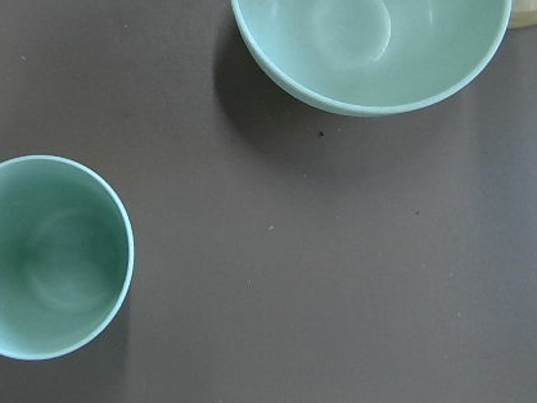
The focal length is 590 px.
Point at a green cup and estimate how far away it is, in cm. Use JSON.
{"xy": [36, 253], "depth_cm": 30.4}
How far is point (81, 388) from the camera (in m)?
0.295
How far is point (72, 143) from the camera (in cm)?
31.8
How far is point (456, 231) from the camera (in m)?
0.312
